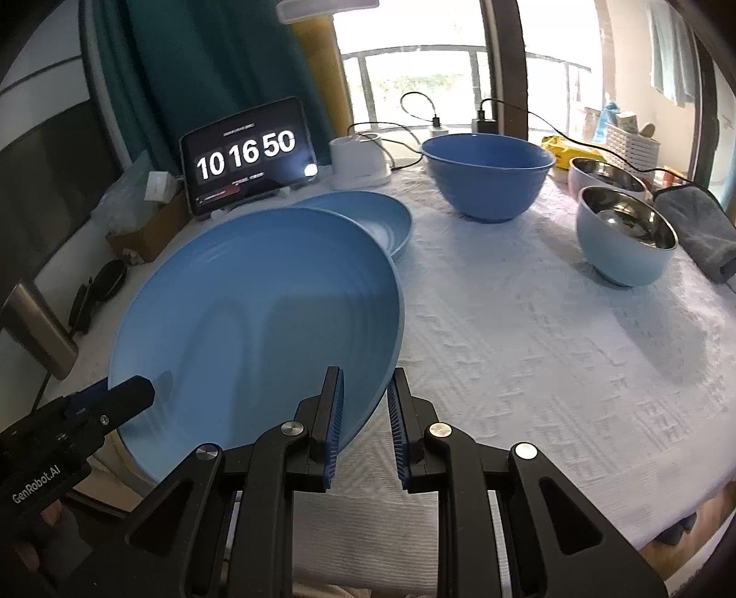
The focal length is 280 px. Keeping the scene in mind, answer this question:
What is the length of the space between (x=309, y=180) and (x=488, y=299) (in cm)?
36.7

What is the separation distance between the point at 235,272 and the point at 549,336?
0.789ft

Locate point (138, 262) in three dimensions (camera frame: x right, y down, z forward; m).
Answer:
(-0.398, -0.067, 0.380)

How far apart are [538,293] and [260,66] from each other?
546 mm

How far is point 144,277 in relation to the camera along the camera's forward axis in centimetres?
34.9

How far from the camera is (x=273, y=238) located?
19.6cm

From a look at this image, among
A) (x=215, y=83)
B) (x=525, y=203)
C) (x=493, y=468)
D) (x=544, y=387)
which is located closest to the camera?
(x=493, y=468)

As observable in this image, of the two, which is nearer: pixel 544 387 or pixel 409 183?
pixel 544 387

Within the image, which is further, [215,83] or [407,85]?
[407,85]

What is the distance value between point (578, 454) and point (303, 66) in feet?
1.937

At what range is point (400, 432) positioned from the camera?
8.0cm

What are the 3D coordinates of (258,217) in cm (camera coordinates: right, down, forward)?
(-7.8, -6.1, 19.3)

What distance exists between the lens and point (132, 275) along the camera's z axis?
364 mm

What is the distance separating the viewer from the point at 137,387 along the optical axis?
0.112 m

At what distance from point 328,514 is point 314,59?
0.576 metres

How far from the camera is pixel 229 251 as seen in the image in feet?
0.640

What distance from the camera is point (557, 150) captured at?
32.9 centimetres

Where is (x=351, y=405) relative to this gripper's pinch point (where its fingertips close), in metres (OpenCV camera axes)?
(-0.007, 0.013, -0.002)

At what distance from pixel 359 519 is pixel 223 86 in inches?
25.29

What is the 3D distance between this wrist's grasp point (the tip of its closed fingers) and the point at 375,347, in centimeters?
1.7

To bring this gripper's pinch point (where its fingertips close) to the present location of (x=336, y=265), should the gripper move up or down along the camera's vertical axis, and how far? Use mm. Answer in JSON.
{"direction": "up", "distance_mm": 58}

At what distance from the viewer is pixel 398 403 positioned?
93 millimetres

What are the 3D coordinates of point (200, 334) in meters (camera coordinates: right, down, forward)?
(-0.112, 0.024, 0.171)

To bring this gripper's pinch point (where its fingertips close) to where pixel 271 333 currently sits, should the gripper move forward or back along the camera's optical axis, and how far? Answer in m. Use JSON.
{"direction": "forward", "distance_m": 0.043}

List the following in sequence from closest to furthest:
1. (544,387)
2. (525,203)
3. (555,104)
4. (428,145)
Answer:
(544,387), (525,203), (428,145), (555,104)

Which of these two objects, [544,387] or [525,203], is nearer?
[544,387]

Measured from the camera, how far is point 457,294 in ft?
0.752
